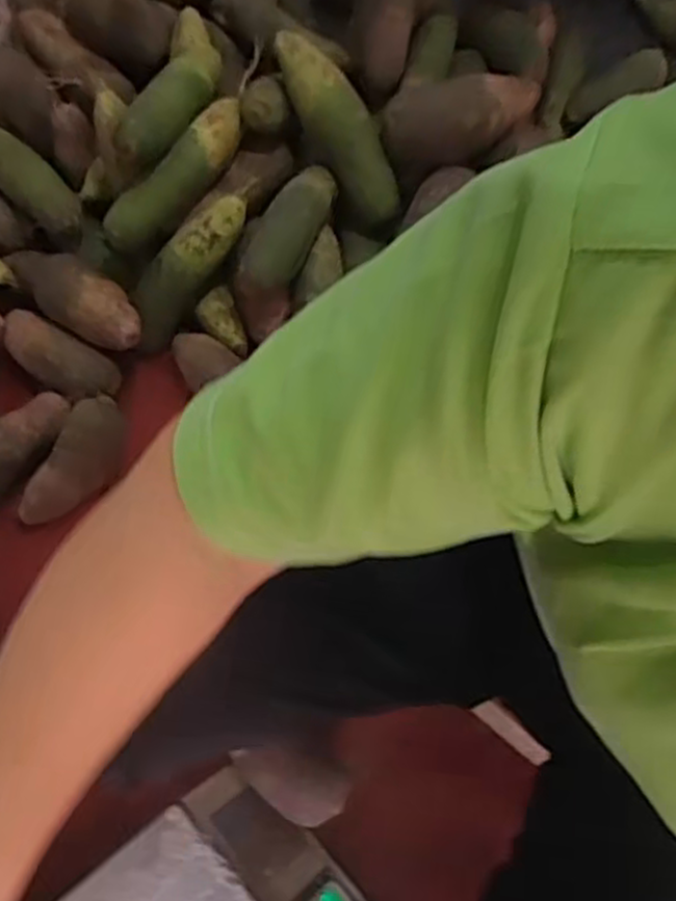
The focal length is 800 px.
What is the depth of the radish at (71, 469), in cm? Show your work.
Endpoints: (108, 397), (32, 526)
Real size ≈ 16.0 cm
Apparent size = √((108 − 32)² + (526 − 397)²) = 150 px
Depth = focal length × real size ÷ apparent size = 800 × 16.0 ÷ 150 = 85.3 cm
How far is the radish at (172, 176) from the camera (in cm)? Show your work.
Endpoints: (240, 113), (110, 246)
Real size ≈ 19.6 cm
Apparent size = √((240 − 110)² + (246 − 113)²) = 186 px
Depth = focal length × real size ÷ apparent size = 800 × 19.6 ÷ 186 = 84.3 cm
